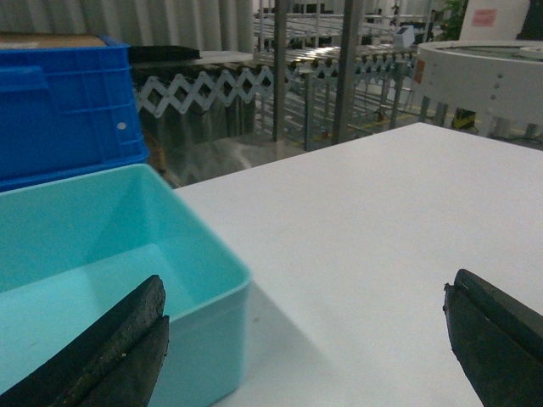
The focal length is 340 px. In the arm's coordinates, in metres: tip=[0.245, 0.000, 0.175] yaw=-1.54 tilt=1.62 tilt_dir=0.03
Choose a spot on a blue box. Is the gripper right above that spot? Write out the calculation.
Blue box: at (101, 255)
Going straight down, the gripper lands: below the image
Offset right in the image ≈ -0.217 m
Offset up in the image ≈ 0.255 m
Image right, in the arm's axes = (cos(yaw), sin(yaw)) = (cos(-1.54), sin(-1.54)) = (0.031, -1.000)
Image up, in the arm's axes = (-sin(yaw), cos(yaw)) = (1.000, 0.031)
Move = offset right * image right + offset up * image up = -0.217 * (0.031, -1.000) + 0.255 * (1.000, 0.031) = (0.248, 0.225) m
Target = tip + move = (0.245, 0.000) + (0.248, 0.225) = (0.493, 0.225) m
Length of the move = sqrt(0.248^2 + 0.225^2) = 0.335 m
Lined up (within 0.02 m)? 0.335 >= 0.02, so no
